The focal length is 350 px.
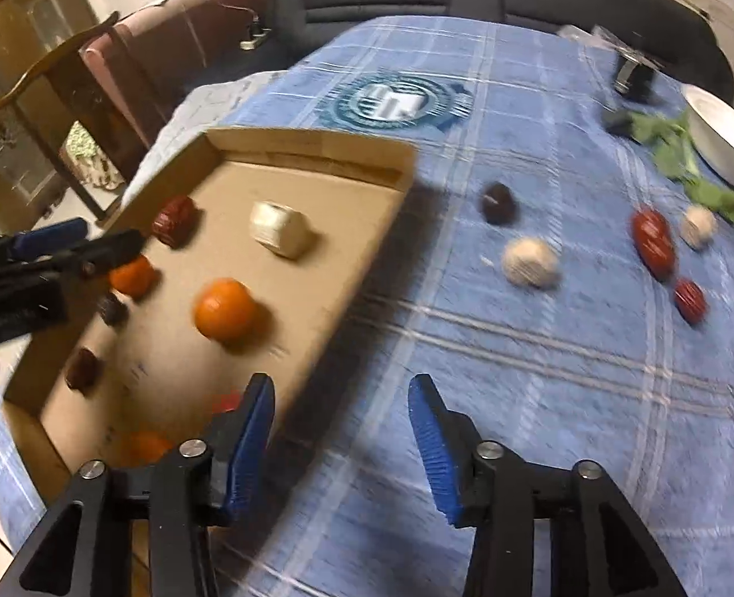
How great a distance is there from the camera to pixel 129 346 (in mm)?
191

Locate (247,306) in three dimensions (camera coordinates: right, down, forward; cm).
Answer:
(-6.1, 0.4, 17.2)

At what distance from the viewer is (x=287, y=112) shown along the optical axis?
31.6cm

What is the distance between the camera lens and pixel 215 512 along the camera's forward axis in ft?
0.20

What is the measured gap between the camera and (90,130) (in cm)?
64.0

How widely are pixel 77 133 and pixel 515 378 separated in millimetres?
2452

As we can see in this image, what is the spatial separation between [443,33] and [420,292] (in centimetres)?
44.0

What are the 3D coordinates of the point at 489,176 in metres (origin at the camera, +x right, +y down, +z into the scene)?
(0.088, -0.086, 0.230)

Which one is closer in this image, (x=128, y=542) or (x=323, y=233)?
(x=128, y=542)

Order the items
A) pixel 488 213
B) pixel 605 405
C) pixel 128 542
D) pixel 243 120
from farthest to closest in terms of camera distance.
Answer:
pixel 243 120, pixel 488 213, pixel 605 405, pixel 128 542

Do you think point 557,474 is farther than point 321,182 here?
No

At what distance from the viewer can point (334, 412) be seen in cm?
16.1

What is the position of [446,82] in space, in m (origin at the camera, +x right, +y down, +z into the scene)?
(0.088, -0.226, 0.314)

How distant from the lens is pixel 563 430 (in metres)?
0.14

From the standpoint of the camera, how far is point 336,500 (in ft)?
0.46

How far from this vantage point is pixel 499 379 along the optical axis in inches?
6.24

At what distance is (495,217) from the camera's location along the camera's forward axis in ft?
0.66

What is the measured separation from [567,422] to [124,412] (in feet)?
0.80

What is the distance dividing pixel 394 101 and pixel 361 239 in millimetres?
183

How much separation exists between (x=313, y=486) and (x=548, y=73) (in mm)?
459

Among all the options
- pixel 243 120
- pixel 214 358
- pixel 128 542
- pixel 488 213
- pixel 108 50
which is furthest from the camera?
pixel 108 50

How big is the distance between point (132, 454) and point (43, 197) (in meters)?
3.19
